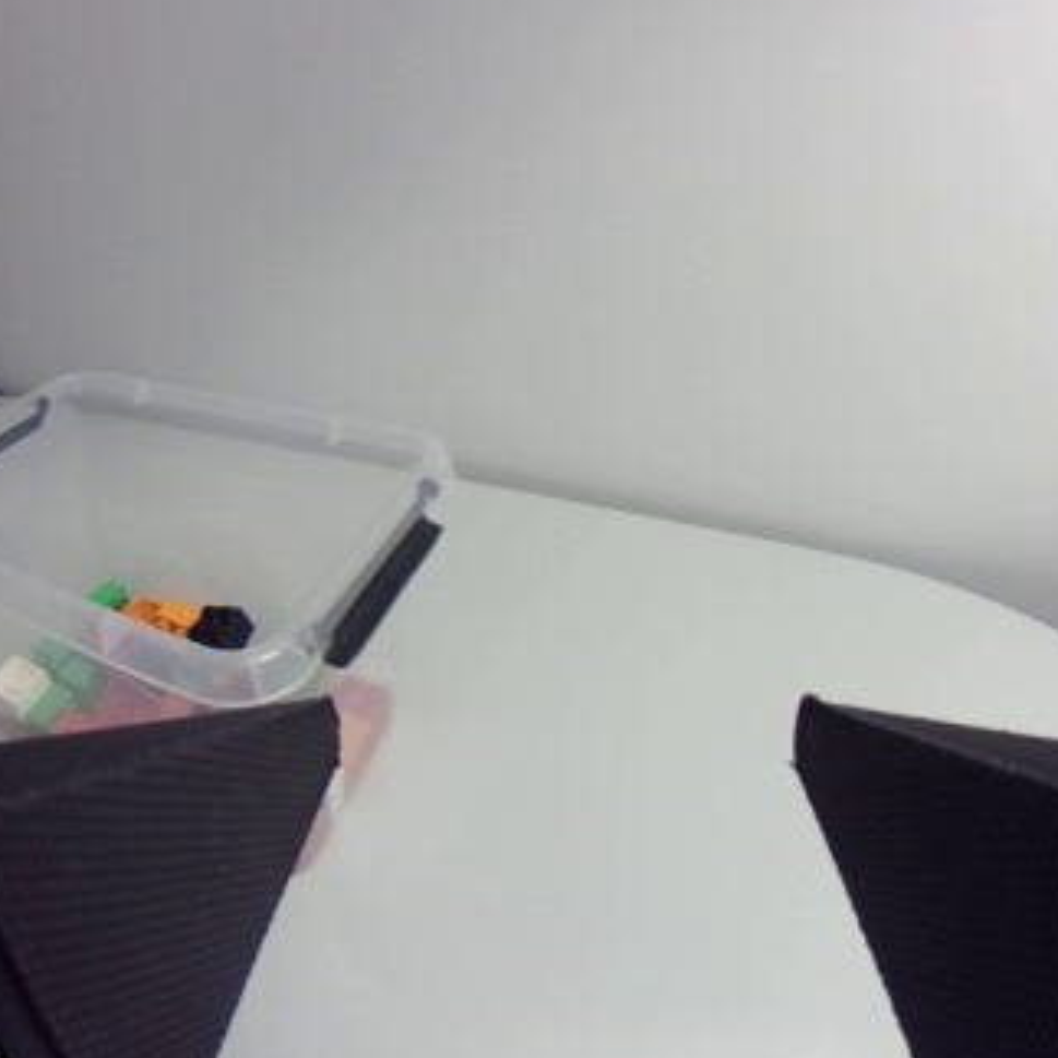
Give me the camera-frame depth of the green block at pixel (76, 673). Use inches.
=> Maybe 10.7 inches.
